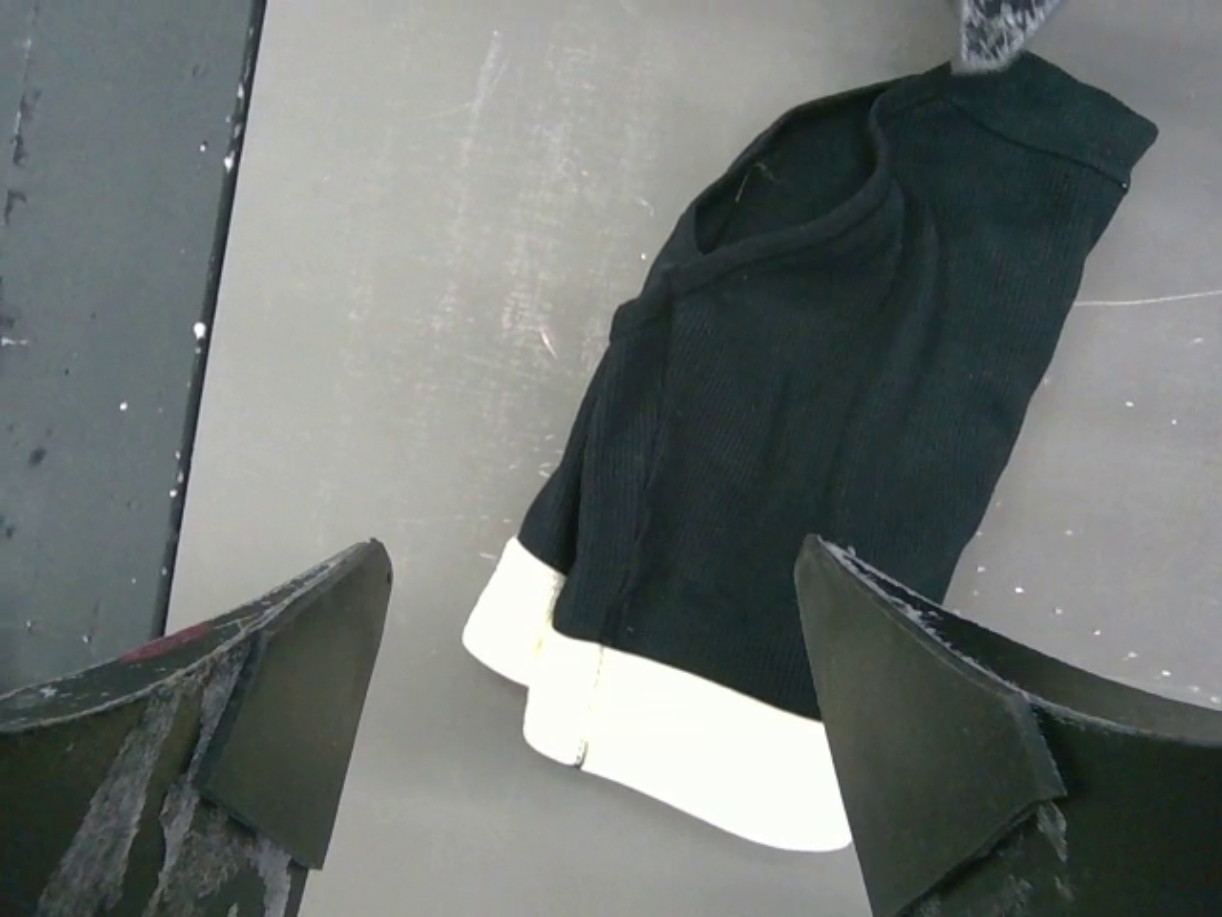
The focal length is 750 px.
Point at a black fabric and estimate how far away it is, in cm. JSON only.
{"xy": [829, 354], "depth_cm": 23.5}
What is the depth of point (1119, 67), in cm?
24.4
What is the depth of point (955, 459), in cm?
23.1
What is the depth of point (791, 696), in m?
0.204
